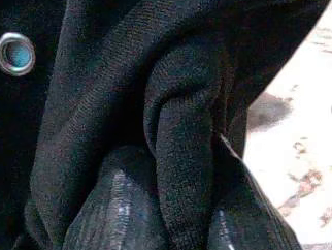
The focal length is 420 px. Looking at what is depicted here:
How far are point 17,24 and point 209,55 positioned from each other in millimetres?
63

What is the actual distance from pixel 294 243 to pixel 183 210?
17 millimetres

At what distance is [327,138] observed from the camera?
1131 mm

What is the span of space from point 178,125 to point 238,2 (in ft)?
0.09

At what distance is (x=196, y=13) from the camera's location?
7.3 cm

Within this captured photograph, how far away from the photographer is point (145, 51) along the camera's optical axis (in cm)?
7.5

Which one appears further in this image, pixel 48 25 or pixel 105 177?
pixel 48 25

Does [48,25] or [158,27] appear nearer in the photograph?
[158,27]

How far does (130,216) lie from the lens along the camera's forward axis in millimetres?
60

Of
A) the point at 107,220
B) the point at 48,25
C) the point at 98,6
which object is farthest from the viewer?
the point at 48,25

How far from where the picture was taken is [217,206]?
0.209 feet

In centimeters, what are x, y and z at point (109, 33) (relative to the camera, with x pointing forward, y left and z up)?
(8.2, 1.1, 1.8)

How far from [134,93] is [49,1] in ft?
0.16

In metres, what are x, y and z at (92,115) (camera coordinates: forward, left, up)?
(0.081, 0.014, 0.002)

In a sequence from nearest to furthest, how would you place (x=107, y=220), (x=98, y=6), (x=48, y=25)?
(x=107, y=220) < (x=98, y=6) < (x=48, y=25)

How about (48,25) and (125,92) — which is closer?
(125,92)

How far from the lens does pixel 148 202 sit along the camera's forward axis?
6.4 centimetres

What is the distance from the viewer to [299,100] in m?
1.24

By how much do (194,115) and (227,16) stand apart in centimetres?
2.1

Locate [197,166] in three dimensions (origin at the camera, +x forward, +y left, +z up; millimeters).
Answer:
(64, -5, -6)

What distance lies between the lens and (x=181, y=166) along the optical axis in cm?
6.4

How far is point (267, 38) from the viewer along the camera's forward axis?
0.09 m
